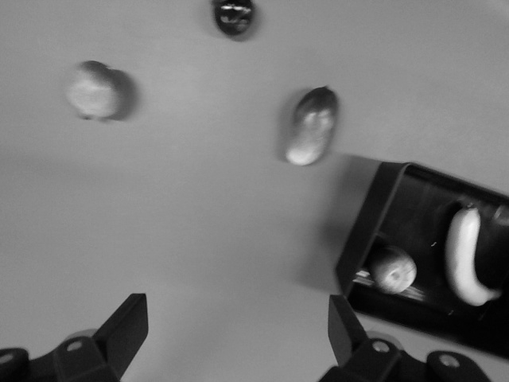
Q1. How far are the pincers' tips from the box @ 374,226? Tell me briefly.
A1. I estimate 13.5 inches.

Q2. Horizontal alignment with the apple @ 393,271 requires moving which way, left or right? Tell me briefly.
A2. It's right for the apple @ 393,271.

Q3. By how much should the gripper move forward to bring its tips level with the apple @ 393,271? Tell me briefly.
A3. Around 12.6 inches forward.

